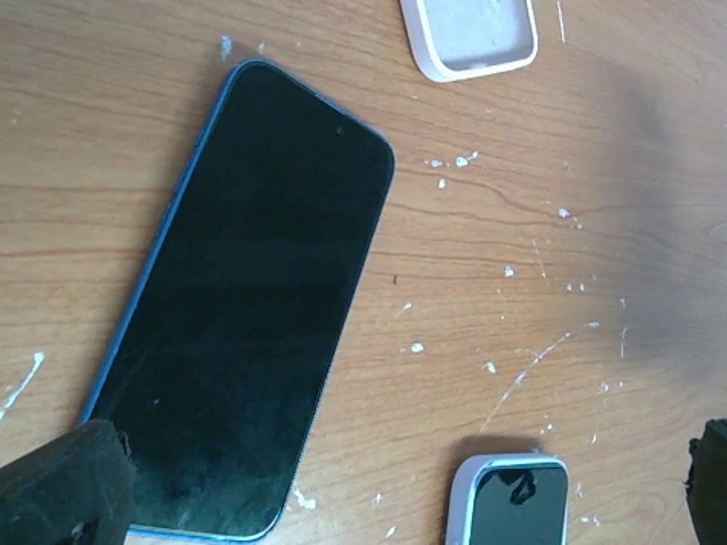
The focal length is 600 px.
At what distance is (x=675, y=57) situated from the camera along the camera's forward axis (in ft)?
1.31

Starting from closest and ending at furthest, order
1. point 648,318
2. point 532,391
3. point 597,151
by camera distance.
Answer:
point 532,391 → point 597,151 → point 648,318

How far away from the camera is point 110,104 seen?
17.4 cm

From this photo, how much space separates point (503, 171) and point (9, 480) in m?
0.25

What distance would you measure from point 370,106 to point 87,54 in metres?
0.10

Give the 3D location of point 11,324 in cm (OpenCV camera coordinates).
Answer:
(-9.1, 1.3, 16.0)

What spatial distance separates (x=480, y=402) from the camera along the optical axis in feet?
0.90

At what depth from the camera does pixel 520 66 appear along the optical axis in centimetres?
27.0

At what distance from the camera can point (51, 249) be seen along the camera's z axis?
0.17 m

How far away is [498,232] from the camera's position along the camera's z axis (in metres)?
0.28

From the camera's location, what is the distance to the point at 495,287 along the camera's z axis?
279 mm

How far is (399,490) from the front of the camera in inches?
9.56

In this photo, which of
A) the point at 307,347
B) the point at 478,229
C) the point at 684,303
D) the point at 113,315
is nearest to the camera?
the point at 113,315

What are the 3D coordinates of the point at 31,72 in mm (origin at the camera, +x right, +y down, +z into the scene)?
(-89, -54, 162)

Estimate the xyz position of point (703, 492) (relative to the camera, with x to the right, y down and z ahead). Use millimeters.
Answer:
(51, 33, 88)

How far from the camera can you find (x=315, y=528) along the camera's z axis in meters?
0.22

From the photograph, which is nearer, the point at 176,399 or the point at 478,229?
the point at 176,399

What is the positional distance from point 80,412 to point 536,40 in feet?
0.80

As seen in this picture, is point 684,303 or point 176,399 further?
point 684,303

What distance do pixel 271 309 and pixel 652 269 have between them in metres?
0.28

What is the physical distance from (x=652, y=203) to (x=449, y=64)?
0.20m

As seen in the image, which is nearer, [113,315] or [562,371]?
[113,315]

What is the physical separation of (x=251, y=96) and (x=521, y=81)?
0.517 feet
